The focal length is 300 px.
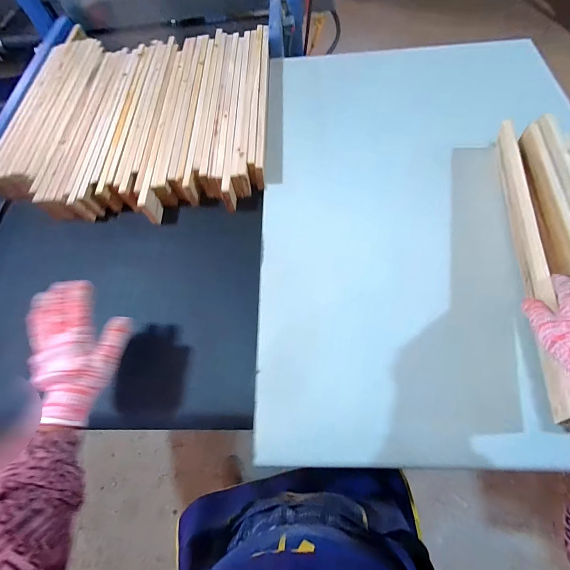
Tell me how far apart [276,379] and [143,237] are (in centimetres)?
37.4

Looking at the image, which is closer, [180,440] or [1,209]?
[1,209]

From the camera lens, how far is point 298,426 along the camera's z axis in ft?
1.420

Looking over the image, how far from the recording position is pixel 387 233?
1.864 ft

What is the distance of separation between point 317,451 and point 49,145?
80.0 cm

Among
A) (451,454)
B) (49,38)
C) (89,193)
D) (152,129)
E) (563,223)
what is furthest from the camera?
(49,38)

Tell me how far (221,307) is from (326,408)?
0.243 metres

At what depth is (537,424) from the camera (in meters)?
0.389

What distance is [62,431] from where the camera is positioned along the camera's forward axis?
0.351 metres

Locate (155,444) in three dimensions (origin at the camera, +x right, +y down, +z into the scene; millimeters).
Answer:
(-529, 654, 1226)

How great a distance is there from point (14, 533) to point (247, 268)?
423 mm

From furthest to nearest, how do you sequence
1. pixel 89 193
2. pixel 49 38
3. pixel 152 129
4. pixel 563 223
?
1. pixel 49 38
2. pixel 152 129
3. pixel 89 193
4. pixel 563 223

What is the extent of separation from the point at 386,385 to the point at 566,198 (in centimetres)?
40.6

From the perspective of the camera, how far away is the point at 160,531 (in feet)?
3.634

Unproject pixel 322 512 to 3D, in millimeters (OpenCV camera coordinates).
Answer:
(56, 340, 447)

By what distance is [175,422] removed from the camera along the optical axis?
46.4 cm

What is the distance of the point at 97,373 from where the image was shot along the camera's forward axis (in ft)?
1.238

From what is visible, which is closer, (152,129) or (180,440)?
(152,129)

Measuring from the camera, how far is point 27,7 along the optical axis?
2.695 ft

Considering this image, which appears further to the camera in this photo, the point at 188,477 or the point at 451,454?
the point at 188,477

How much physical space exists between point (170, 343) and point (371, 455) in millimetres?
351

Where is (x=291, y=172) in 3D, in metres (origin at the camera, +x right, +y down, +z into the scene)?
(0.014, -0.238, 0.631)

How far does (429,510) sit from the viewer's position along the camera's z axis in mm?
1078
